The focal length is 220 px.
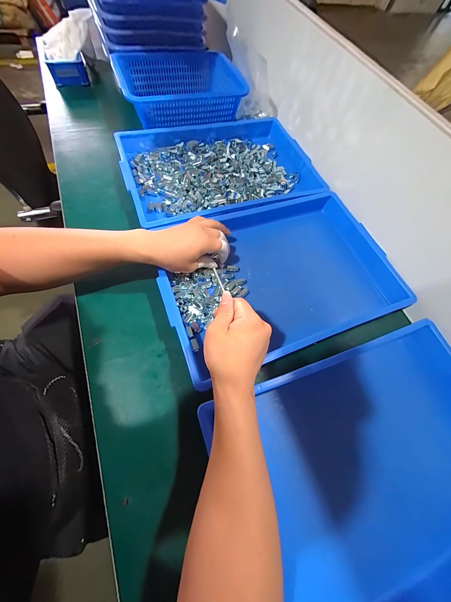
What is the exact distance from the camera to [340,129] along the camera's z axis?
449 millimetres

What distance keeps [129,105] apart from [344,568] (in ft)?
3.594

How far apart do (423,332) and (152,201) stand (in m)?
0.576

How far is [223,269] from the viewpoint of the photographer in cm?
41.2

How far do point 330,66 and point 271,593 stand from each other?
2.459ft

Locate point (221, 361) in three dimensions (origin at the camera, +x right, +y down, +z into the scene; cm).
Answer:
(-0.5, 7.0, 25.1)

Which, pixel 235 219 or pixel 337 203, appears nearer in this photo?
pixel 235 219

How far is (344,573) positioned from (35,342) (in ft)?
1.954

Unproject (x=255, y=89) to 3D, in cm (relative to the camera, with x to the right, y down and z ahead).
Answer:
(7.6, -53.6, 54.9)

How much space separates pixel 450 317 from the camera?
0.436m

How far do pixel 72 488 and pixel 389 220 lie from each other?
30.92 inches

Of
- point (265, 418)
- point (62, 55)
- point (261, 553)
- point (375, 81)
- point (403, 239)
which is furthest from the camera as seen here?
point (62, 55)

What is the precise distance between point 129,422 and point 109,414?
0.103 feet

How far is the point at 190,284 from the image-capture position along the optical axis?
384mm

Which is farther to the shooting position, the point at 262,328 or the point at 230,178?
the point at 230,178

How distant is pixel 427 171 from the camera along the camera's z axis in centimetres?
40.6

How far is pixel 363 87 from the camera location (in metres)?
0.378

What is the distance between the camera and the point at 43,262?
298 mm

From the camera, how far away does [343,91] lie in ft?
1.341

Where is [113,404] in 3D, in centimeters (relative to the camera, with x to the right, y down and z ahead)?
(-16.5, 15.3, 32.0)

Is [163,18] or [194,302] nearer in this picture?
[194,302]

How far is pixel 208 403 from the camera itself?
0.935 feet

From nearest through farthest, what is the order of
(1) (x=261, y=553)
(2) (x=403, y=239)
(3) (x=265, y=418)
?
(1) (x=261, y=553)
(3) (x=265, y=418)
(2) (x=403, y=239)
